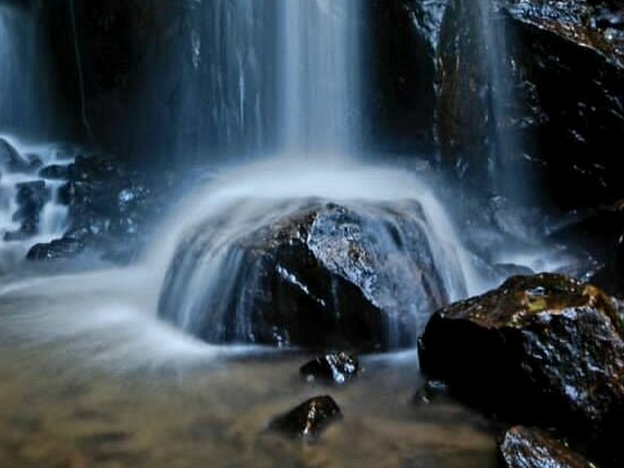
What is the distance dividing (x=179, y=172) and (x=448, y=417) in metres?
5.62

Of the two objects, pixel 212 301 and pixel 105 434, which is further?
pixel 212 301

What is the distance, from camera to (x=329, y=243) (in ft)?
19.9

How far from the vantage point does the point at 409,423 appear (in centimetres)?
484

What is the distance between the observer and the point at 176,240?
772 centimetres

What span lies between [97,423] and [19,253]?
14.3 ft

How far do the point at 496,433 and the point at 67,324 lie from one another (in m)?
3.58

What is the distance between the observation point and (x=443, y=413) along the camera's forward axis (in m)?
4.92

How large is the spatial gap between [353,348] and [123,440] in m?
1.86

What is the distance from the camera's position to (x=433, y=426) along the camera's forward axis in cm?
479

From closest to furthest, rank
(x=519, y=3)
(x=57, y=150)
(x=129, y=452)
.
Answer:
(x=129, y=452), (x=519, y=3), (x=57, y=150)

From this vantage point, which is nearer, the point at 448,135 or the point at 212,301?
the point at 212,301

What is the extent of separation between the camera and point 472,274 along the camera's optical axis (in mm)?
7228

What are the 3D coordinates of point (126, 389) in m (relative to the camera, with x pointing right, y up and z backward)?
(-1.18, -0.99, -5.34)

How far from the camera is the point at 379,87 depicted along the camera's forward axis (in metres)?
9.01

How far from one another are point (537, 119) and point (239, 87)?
331 cm

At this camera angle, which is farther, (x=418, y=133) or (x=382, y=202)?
(x=418, y=133)

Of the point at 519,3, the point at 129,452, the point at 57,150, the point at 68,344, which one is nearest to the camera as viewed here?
the point at 129,452

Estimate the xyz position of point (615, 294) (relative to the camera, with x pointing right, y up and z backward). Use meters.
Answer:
(2.53, -0.51, -7.03)

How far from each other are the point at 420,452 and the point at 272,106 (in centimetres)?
565

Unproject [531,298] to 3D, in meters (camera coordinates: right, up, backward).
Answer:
(1.30, -0.38, -4.99)

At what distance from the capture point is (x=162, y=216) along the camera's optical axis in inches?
348

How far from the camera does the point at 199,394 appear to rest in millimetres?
5244
